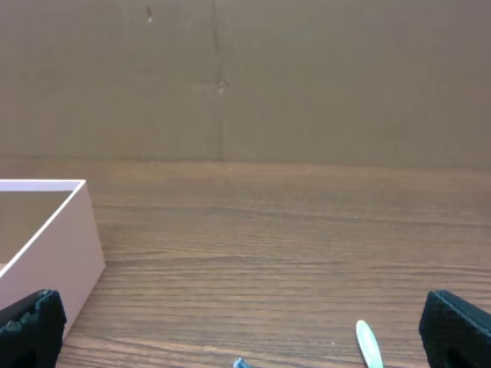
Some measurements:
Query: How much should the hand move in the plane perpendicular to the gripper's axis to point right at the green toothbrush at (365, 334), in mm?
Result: Slide 104 mm to the right and 175 mm down.
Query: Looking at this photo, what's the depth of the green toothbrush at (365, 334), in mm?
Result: I'd say 306 mm.
